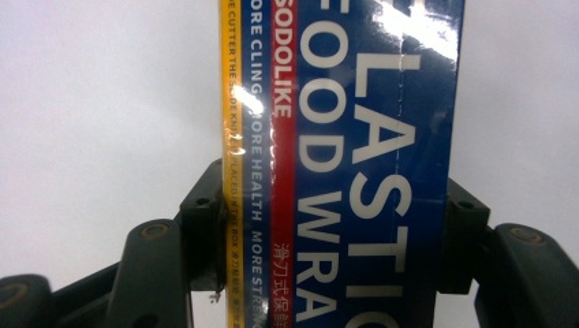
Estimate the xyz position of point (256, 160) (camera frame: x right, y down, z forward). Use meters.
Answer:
(-0.007, -0.001, 0.060)

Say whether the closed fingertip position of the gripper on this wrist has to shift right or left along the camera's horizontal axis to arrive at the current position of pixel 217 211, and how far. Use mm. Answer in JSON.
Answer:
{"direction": "left", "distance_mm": 25}

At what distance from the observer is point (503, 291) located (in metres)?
0.057

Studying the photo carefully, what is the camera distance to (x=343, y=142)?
0.192ft

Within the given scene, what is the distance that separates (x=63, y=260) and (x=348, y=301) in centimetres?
16.4

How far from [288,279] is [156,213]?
0.372ft

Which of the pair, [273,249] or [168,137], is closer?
[273,249]

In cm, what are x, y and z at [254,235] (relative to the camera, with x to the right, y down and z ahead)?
(-0.7, 1.5, 6.3)

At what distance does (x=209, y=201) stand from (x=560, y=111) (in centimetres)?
17.5

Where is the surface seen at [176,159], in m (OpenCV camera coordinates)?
(-0.057, -0.002, 0.151)

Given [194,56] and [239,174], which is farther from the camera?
[194,56]

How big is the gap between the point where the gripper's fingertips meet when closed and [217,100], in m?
0.068

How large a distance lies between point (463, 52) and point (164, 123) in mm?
152

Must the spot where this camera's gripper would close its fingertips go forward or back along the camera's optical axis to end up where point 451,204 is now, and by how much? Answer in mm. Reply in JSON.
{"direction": "back", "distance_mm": 44}

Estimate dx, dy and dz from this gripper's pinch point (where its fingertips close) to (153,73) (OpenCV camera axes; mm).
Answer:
(-76, -52, 35)

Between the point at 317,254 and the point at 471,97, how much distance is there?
129 millimetres

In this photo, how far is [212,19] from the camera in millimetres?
144

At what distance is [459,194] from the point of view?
7.2cm

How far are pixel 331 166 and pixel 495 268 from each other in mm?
40

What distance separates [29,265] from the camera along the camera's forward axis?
158 millimetres

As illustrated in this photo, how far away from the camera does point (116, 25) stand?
145mm

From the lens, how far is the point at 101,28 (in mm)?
146

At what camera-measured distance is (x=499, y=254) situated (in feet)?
0.199

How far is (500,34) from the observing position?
0.468 ft
